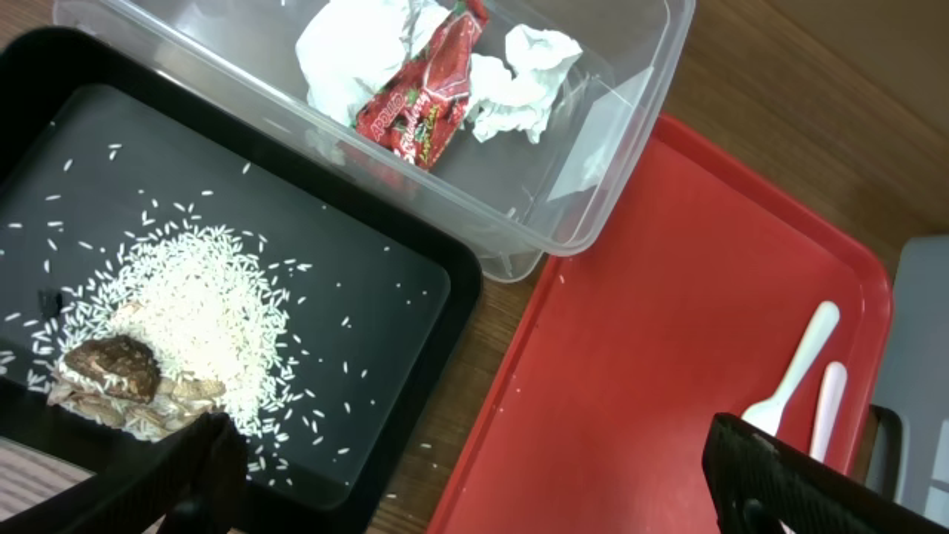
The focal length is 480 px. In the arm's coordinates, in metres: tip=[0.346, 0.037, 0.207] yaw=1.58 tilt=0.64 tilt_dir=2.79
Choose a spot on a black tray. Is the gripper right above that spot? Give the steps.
Black tray: at (393, 276)
Where the gripper would land: (385, 365)
Error right in the picture ≈ 0.004 m
Error up in the picture ≈ 0.056 m
Picture right, in the arm's axes = (cos(yaw), sin(yaw)) = (cos(1.58), sin(1.58)) = (-0.009, 1.000)
Picture up, in the arm's axes = (-sin(yaw), cos(yaw)) = (-1.000, -0.009)
Move = error right × picture right + error up × picture up = 0.004 × (-0.009, 1.000) + 0.056 × (-1.000, -0.009) = (-0.056, 0.003) m
Goal = tip + move = (0.346, 0.037) + (-0.056, 0.003) = (0.290, 0.040) m
Distance to move = √((-0.056)² + 0.003²) = 0.056 m
Lined up (within 0.02 m)? 0.056 ≥ 0.02, so no
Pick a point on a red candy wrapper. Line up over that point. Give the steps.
Red candy wrapper: at (409, 119)
Where the gripper would land: (385, 365)
Error right in the picture ≈ 0.007 m
Error up in the picture ≈ 0.151 m
Picture right, in the arm's axes = (cos(yaw), sin(yaw)) = (cos(1.58), sin(1.58)) = (-0.009, 1.000)
Picture up, in the arm's axes = (-sin(yaw), cos(yaw)) = (-1.000, -0.009)
Move = error right × picture right + error up × picture up = 0.007 × (-0.009, 1.000) + 0.151 × (-1.000, -0.009) = (-0.151, 0.006) m
Goal = tip + move = (0.346, 0.037) + (-0.151, 0.006) = (0.195, 0.043) m
Distance to move = √((-0.151)² + 0.006²) = 0.151 m
Lined up before the move (within 0.02 m)? 0.151 ≥ 0.02, so no
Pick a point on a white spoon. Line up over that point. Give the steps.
White spoon: at (762, 414)
Where the gripper would land: (385, 365)
Error right in the picture ≈ 0.283 m
Error up in the picture ≈ -0.039 m
Picture right, in the arm's axes = (cos(yaw), sin(yaw)) = (cos(1.58), sin(1.58)) = (-0.009, 1.000)
Picture up, in the arm's axes = (-sin(yaw), cos(yaw)) = (-1.000, -0.009)
Move = error right × picture right + error up × picture up = 0.283 × (-0.009, 1.000) + (-0.039) × (-1.000, -0.009) = (0.036, 0.283) m
Goal = tip + move = (0.346, 0.037) + (0.036, 0.283) = (0.382, 0.320) m
Distance to move = √(0.036² + 0.283²) = 0.285 m
Lined up before the move (within 0.02 m)? 0.285 ≥ 0.02, so no
